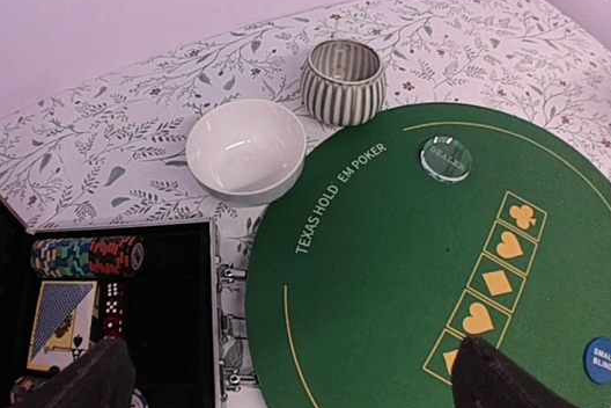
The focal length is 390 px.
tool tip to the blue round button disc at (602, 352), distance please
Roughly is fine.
38 cm.
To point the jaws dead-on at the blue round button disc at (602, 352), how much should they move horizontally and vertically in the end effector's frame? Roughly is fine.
Right by 31 cm / down by 20 cm.
